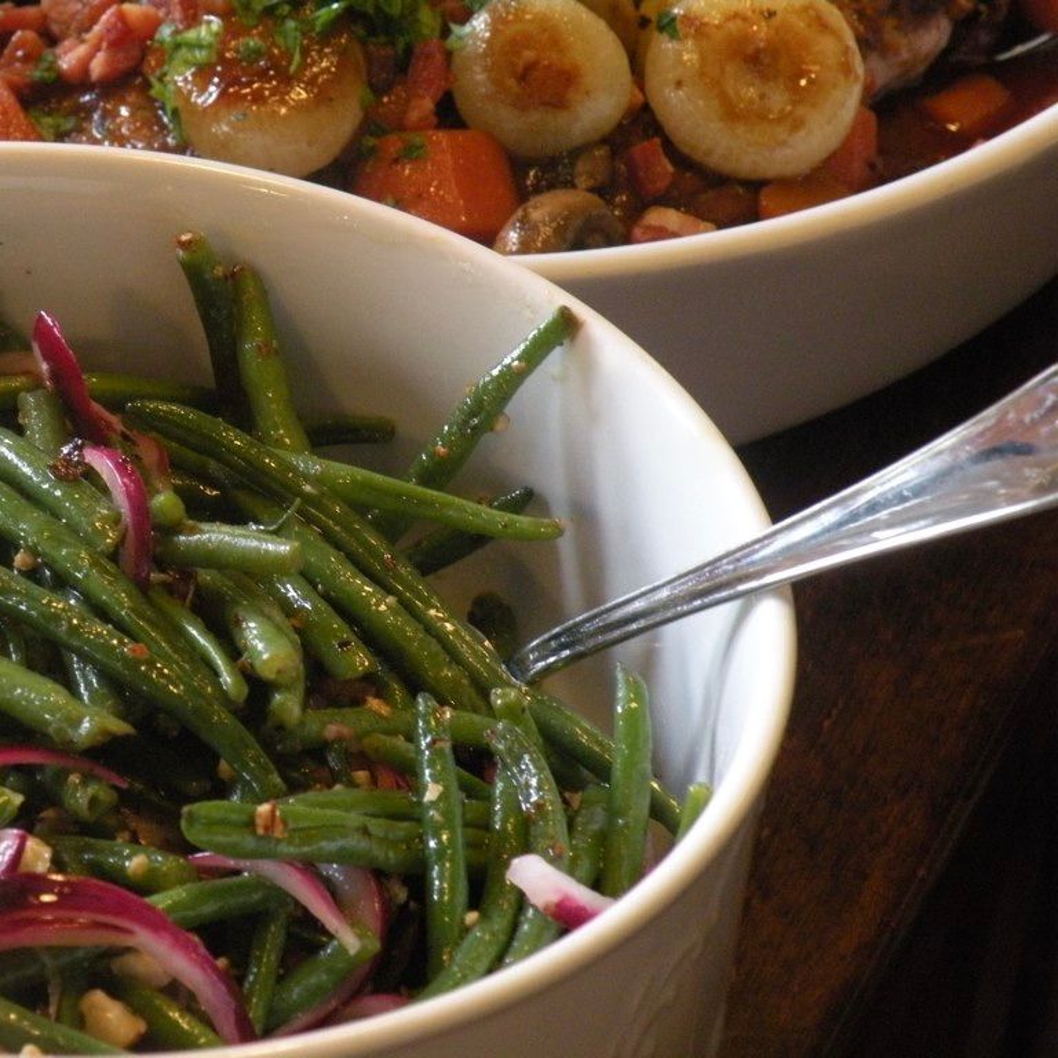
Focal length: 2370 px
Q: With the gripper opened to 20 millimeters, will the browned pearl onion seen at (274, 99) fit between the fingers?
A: No
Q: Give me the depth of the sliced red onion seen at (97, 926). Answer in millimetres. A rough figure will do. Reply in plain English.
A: The camera is 353 millimeters from the sliced red onion seen at (97, 926).
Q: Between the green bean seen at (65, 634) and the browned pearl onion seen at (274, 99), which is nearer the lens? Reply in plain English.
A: Closer: the green bean
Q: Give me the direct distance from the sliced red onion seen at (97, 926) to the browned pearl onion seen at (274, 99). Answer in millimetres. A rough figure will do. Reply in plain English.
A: It's about 224 millimeters.
